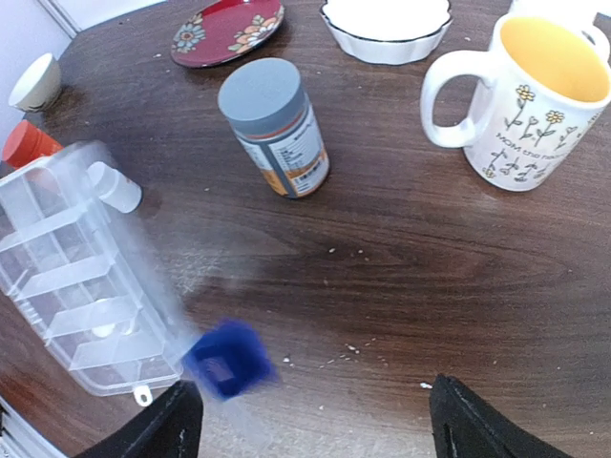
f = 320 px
* **the spot at pixel (318,114) distance from viewpoint (inches):** 11.6
* **the spot at pixel (425,63) depth (inches):** 11.7
* **which nearer the spot at pixel (429,357) vs the spot at pixel (243,45):** spot at pixel (429,357)
* **viewer distance to the spot at pixel (365,412) (inches):** 8.0
